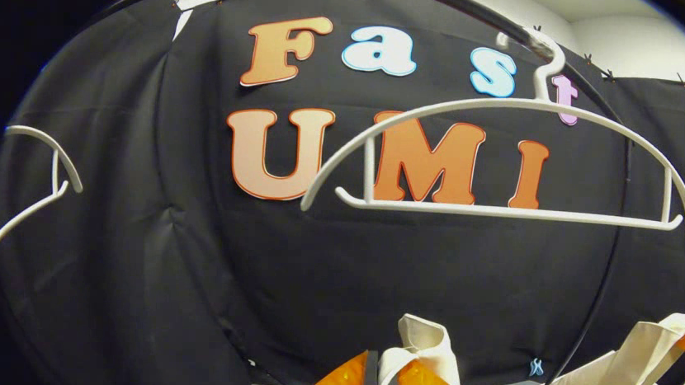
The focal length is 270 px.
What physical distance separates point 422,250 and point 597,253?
787 millimetres

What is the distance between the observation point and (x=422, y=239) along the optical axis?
2.533 ft

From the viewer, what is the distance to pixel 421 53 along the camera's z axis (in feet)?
2.340

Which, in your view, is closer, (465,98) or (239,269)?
(465,98)

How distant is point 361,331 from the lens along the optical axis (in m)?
0.842

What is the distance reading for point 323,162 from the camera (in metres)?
0.749

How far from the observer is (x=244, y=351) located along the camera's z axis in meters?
0.877

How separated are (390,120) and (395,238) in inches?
25.55

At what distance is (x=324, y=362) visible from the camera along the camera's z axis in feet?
2.875

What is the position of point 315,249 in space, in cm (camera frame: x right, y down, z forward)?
(-8.6, 19.9, 80.4)

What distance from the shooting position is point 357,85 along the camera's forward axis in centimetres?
72.5

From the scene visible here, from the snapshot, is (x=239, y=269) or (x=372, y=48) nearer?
(x=372, y=48)

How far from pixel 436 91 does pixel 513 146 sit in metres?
0.318

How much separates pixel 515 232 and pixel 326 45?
0.932 meters

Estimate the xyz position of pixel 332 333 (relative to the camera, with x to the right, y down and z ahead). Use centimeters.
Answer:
(-5.4, 58.8, 85.2)

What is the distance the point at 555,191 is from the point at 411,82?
0.658 metres

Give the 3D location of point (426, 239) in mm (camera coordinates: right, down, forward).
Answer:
(258, 162, 771)

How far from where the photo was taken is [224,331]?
847 mm

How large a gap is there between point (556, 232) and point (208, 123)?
1.288 metres

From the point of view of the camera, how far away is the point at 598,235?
0.660 metres
